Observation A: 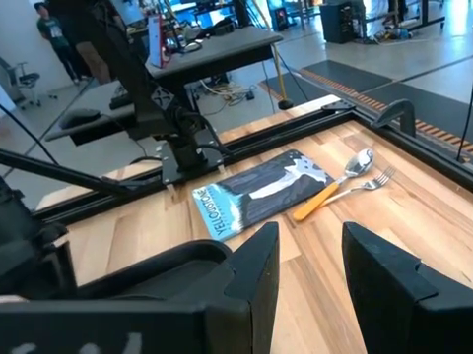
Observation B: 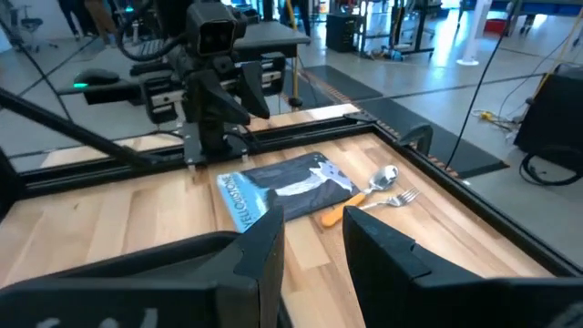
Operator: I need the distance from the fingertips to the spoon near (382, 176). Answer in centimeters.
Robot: 43.1
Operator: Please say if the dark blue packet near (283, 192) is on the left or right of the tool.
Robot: left
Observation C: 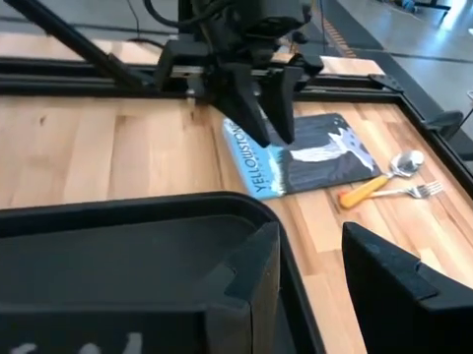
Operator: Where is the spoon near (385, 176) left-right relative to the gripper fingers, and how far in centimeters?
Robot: 14.2 right
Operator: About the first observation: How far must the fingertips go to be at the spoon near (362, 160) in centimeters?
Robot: 43.6
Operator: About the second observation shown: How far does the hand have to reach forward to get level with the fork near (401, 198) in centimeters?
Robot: 34.1
